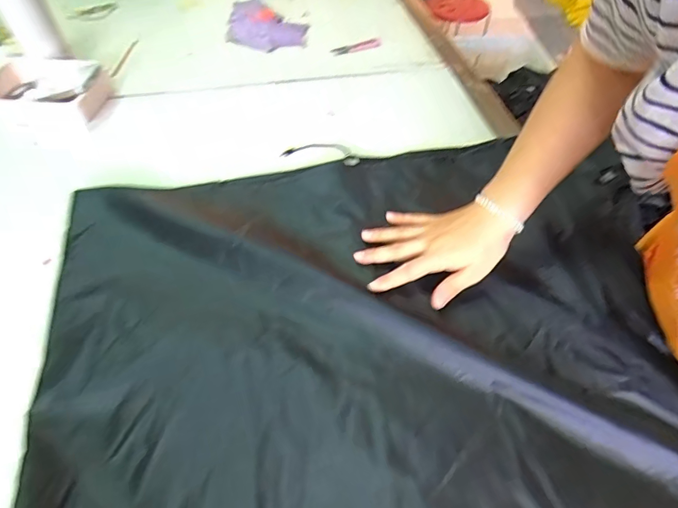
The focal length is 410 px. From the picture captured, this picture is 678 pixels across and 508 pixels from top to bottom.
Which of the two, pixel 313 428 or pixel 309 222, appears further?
pixel 309 222

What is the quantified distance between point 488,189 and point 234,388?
0.322 m

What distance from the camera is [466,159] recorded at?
58.0 centimetres

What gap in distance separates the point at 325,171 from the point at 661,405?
1.457 feet

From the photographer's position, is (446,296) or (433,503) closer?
(433,503)

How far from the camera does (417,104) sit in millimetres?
958

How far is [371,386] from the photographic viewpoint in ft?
1.245

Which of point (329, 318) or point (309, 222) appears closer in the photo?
point (329, 318)

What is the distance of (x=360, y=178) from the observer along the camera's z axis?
0.556 metres

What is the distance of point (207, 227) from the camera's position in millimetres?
483

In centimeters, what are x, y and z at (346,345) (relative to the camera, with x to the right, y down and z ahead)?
(0.8, 9.0, 40.6)

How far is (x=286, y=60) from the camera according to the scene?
0.827m

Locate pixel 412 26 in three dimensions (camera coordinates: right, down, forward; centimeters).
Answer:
(18.0, -55.8, 99.0)

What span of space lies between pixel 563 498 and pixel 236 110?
27.39 inches

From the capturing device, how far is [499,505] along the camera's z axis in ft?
1.061

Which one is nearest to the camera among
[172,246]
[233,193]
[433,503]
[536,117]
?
[433,503]

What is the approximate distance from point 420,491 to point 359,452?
56 mm

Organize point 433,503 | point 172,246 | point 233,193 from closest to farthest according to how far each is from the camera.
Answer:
point 433,503 → point 172,246 → point 233,193

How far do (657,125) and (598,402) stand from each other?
25.8 cm

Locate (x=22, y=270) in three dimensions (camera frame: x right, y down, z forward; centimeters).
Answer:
(-36.1, 1.9, 47.7)

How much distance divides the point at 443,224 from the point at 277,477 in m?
0.287

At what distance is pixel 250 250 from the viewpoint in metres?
0.461

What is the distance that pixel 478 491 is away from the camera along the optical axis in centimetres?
32.8
